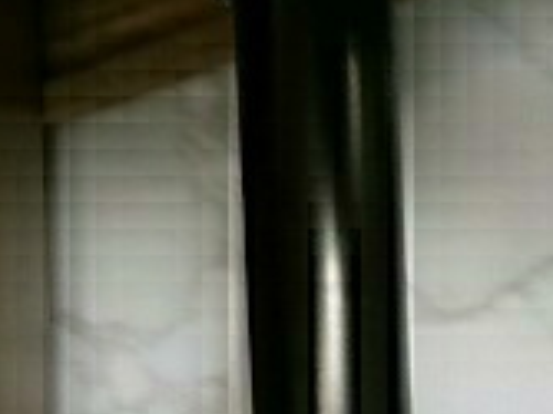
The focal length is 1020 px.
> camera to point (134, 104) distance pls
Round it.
21 cm.
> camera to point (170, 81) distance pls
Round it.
21 cm.
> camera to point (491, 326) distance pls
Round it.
21 cm.
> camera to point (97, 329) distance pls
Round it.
21 cm.
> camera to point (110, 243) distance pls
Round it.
21 cm.
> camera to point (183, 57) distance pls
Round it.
20 cm.
